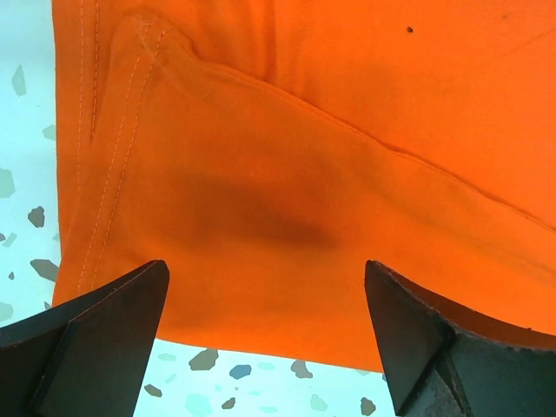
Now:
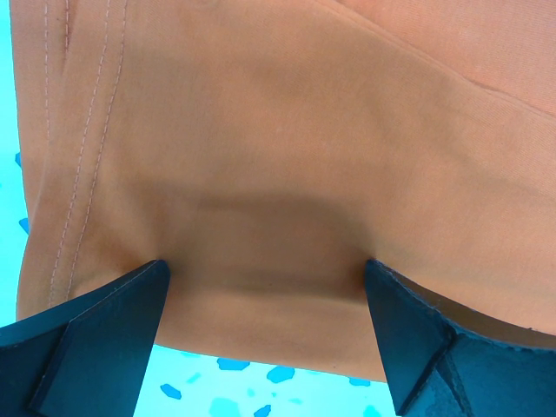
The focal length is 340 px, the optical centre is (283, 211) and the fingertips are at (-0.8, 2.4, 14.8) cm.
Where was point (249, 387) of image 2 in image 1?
[216, 383]
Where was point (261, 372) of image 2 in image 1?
[224, 370]
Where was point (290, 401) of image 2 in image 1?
[250, 394]
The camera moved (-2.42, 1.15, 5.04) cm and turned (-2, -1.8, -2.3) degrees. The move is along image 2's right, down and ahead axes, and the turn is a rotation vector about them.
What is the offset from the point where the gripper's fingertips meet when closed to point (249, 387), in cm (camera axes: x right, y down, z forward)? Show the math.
Same point in image 1: (216, 383)
Lens distortion: small
With the camera's turn undone = (216, 383) rotated by (2, 1.8, 2.3) degrees = (222, 365)
Parallax in x = 222 - 249 = -27 px
Pixels from centre = 222 - 283 = -61 px
Depth = (focal length * move right - pixels from centre * move ahead) / parallax = (340 * (-2.42) - (-61) * 5.04) / (-27) = (-822.8 - (-307.44)) / (-27) = -515.36 / (-27) = 19.1 cm
Right of the camera = (x - centre x) * depth / focal length = (249 - 283) * 19.1 / 340 = -1.9 cm
Down from the camera = (y - centre y) * depth / focal length = (387 - 211) * 19.1 / 340 = 9.9 cm
Offset = (right, down, depth) - fingertips = (-1.9, 9.9, 19.1) - (-0.8, 2.4, 14.8) = (-1.1, 7.5, 4.3) cm
Between the fingers? no
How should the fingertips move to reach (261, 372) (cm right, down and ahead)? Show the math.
Same point in image 1: (224, 370)
Lens distortion: small
With the camera's turn undone = (224, 370) rotated by (2, 1.8, 2.3) degrees = (230, 353)
Parallax in x = 230 - 261 = -31 px
Pixels from centre = 230 - 283 = -53 px
Depth = (focal length * move right - pixels from centre * move ahead) / parallax = (340 * (-2.42) - (-53) * 5.04) / (-31) = (-822.8 - (-267.12)) / (-31) = -555.68 / (-31) = 17.9 cm
Right of the camera = (x - centre x) * depth / focal length = (261 - 283) * 17.9 / 340 = -1.2 cm
Down from the camera = (y - centre y) * depth / focal length = (372 - 211) * 17.9 / 340 = 8.5 cm
Offset = (right, down, depth) - fingertips = (-1.2, 8.5, 17.9) - (-0.8, 2.4, 14.8) = (-0.4, 6.1, 3.1) cm
Between the fingers? no
